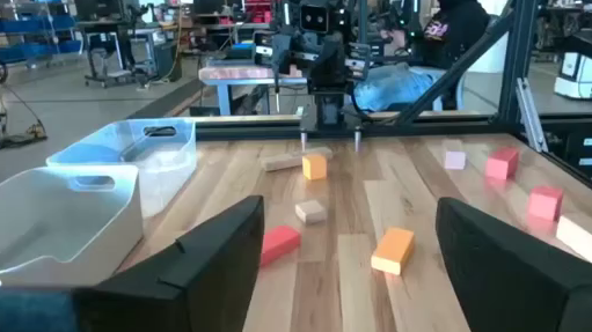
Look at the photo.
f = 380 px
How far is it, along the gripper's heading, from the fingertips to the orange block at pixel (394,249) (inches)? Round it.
Around 9 in forward.
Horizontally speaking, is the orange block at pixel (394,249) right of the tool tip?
yes
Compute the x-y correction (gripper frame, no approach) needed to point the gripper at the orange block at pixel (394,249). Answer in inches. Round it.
The gripper should go 2 in right and 7 in down.
